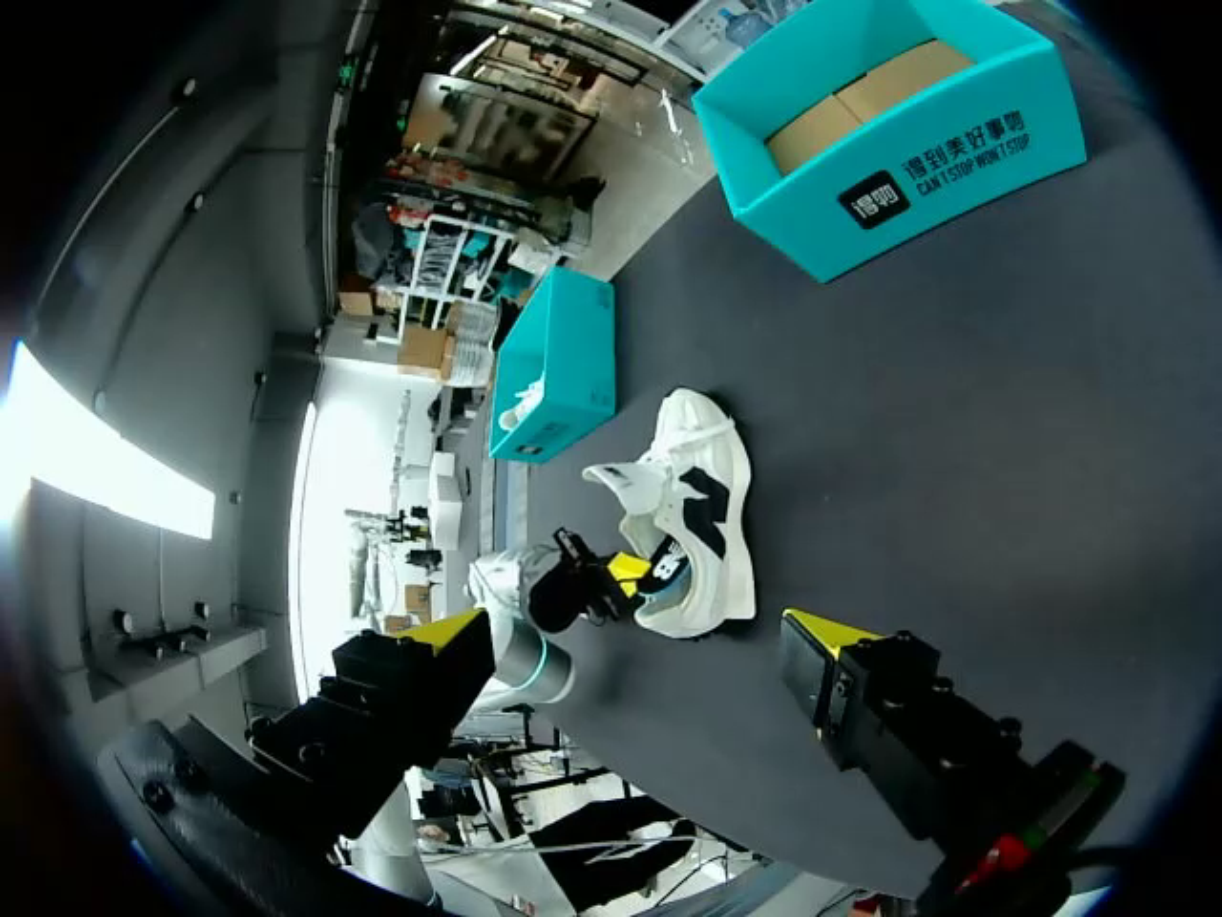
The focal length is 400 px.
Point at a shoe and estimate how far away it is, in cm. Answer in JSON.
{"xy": [680, 491], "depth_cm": 41.4}
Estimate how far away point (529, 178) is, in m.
2.884
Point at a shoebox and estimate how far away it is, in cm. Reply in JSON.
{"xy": [863, 161], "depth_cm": 20.2}
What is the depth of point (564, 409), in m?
0.671
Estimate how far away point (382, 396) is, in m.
4.185
